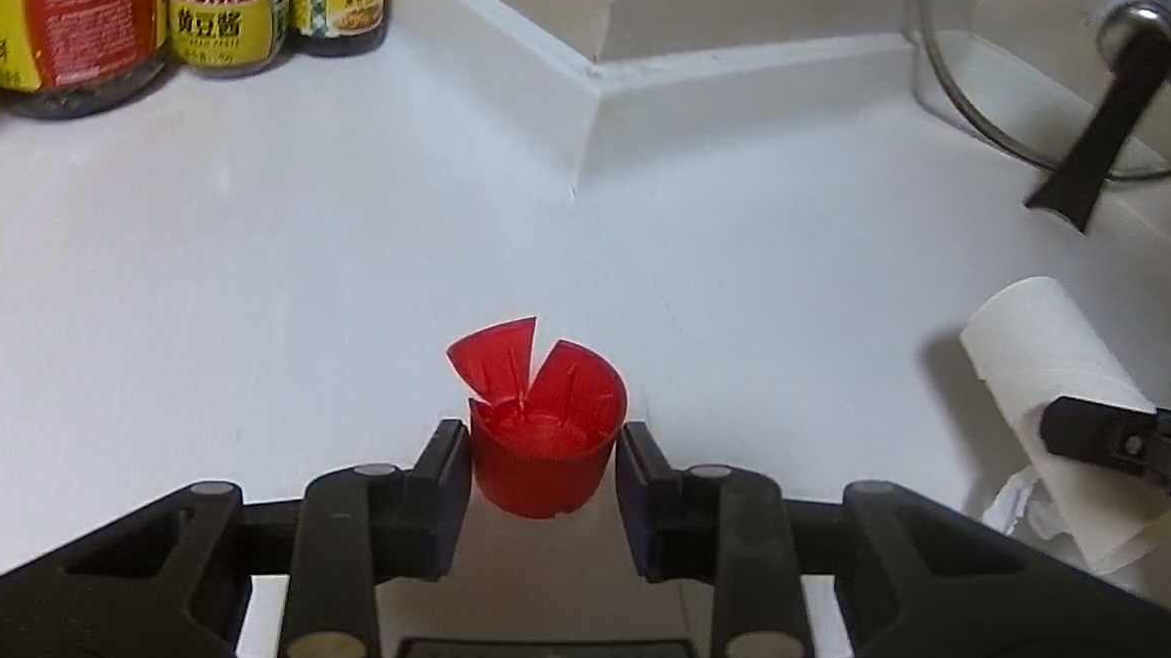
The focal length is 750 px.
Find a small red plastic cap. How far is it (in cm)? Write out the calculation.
Position in the image: (541, 442)
Edge pixels: (471, 433), (625, 398)
Span in pixels = √((625 − 471)² + (433 − 398)²) = 158 px
Physical span ≈ 3.3 cm
Depth = focal length × physical span ÷ span in pixels = 750 × 3.3 ÷ 158 = 15.7 cm
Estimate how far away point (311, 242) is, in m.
0.294
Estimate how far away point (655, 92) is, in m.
0.343
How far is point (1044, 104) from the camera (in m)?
0.535
